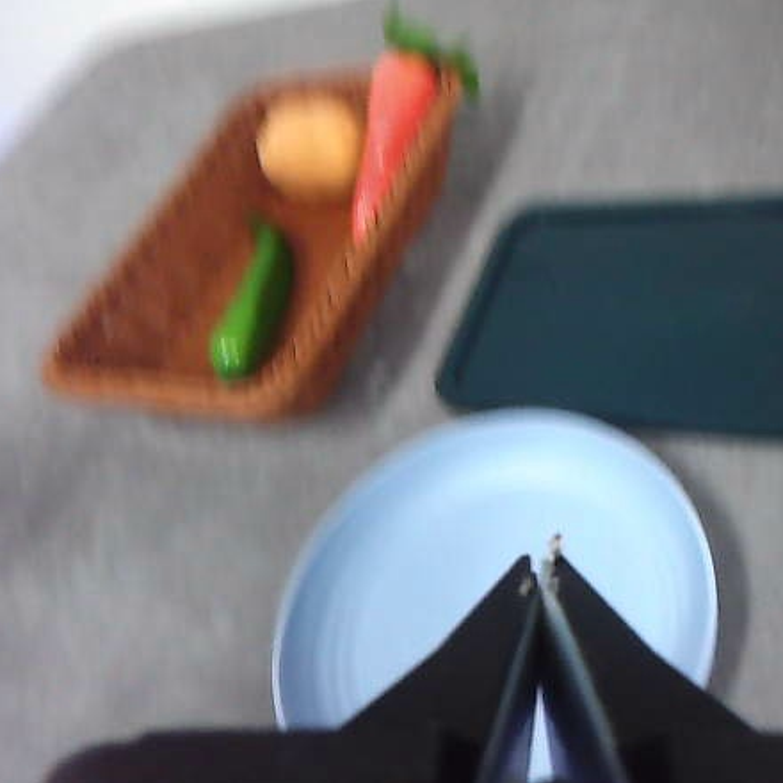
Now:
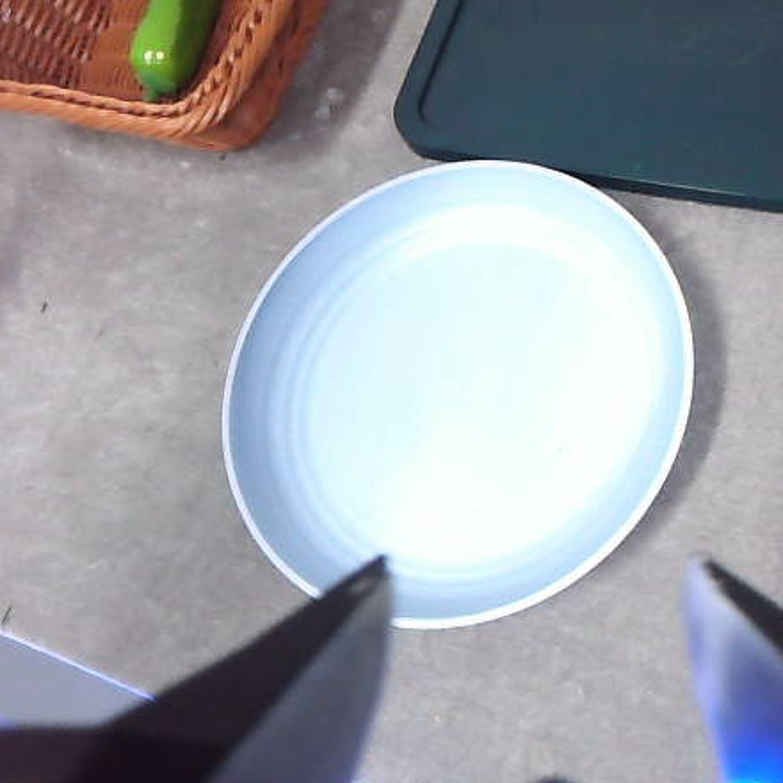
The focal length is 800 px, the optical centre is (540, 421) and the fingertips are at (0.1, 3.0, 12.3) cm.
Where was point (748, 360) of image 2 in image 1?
[768, 576]
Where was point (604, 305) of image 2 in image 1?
[630, 534]
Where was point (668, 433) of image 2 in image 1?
[697, 646]
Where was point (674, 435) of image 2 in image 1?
[703, 648]
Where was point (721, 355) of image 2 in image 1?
[743, 572]
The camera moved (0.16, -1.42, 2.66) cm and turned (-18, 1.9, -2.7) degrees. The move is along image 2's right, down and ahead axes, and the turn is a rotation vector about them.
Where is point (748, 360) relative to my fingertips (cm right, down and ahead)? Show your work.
Match in image 1: (768, 576)
Lens distortion: small
Corrected for the turn = (768, 576) rotated by (18, -1.9, 2.7) degrees = (735, 332)
Shift in y = 332 - 360 = -28 px
Pixels from centre = 332 - 421 = -89 px
Depth = (focal length * move down - pixels from centre * move ahead) / shift = (800 * (-1.42) - (-89) * 2.66) / (-28) = (-1136 - (-236.74)) / (-28) = -899.26 / (-28) = 32.1 cm
Right of the camera = (x - centre x) * depth / focal length = (748 - 540) * 32.1 / 800 = 8.3 cm
Down from the camera = (y - centre y) * depth / focal length = (360 - 421) * 32.1 / 800 = -2.4 cm
From the fingertips = (right, down, depth) - fingertips = (8.3, -2.4, 32.1) - (0.1, 3.0, 12.3) = (8.2, -5.4, 19.8) cm
Between the fingers? no
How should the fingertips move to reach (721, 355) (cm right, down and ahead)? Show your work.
Match in image 1: (743, 572)
Lens distortion: small
Corrected for the turn = (743, 572) rotated by (18, -1.9, 2.7) degrees = (711, 327)
Shift in y = 327 - 355 = -28 px
Pixels from centre = 327 - 421 = -94 px
Depth = (focal length * move down - pixels from centre * move ahead) / shift = (800 * (-1.42) - (-94) * 2.66) / (-28) = (-1136 - (-250.04)) / (-28) = -885.96 / (-28) = 31.6 cm
Right of the camera = (x - centre x) * depth / focal length = (721 - 540) * 31.6 / 800 = 7.1 cm
Down from the camera = (y - centre y) * depth / focal length = (355 - 421) * 31.6 / 800 = -2.6 cm
From the fingertips = (right, down, depth) - fingertips = (7.1, -2.6, 31.6) - (0.1, 3.0, 12.3) = (7.0, -5.6, 19.3) cm
Between the fingers? no
